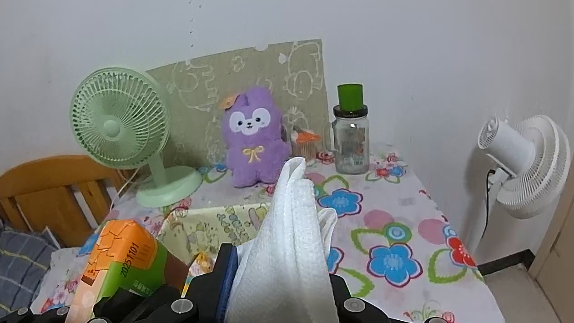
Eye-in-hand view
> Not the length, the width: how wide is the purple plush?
I'd put it at 13.3 centimeters.
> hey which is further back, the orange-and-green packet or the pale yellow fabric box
The more distant is the pale yellow fabric box.
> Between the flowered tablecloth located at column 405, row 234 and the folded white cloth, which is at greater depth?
It would be the flowered tablecloth.
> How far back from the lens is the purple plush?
The purple plush sits about 58.2 centimeters away.
